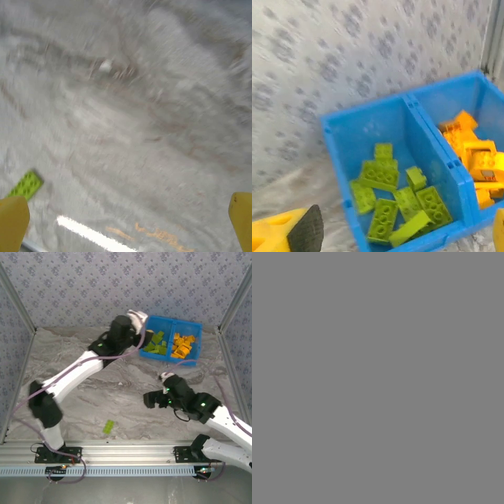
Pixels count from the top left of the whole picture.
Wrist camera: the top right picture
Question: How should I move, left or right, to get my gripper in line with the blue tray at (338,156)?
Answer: left

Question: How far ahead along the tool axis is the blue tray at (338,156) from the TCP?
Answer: around 259 millimetres

